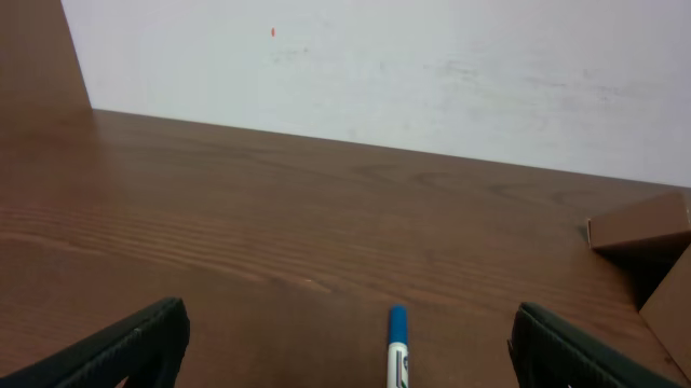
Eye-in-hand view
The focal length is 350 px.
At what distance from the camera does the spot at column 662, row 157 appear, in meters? 0.56
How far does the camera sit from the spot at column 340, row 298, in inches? 13
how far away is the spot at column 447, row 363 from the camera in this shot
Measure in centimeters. 27
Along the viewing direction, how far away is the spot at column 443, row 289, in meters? 0.34
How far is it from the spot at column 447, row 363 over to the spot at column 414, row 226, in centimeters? 18
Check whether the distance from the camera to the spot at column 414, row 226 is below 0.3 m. No.
